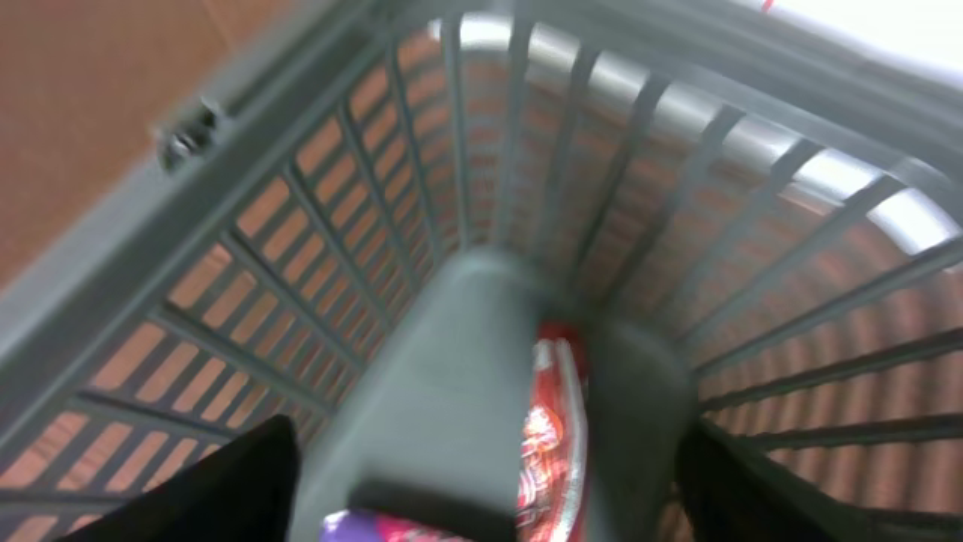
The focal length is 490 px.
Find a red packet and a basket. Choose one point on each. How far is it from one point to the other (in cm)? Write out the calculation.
Red packet: pixel (557, 429), depth ≈ 34.3 cm
Basket: pixel (459, 170), depth ≈ 32.2 cm
Gap in the image plane ≈ 19.0 cm
Depth gap = 34.3 − 32.2 = 2.1 cm
Straight-line distance = √(gap in the image plane² + depth gap²) = √(19.0² + 2.1²) = 19.1 cm
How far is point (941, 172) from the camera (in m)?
0.188
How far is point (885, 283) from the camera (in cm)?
22.1
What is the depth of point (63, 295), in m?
0.144
